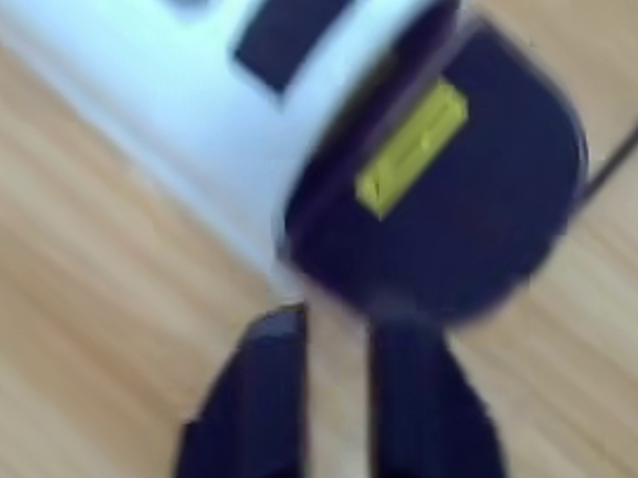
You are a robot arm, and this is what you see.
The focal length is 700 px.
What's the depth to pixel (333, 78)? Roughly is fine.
19 cm.
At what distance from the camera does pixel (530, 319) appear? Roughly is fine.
39 cm.
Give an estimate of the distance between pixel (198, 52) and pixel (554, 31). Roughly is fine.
29 cm.
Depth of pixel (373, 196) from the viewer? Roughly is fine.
23 cm.
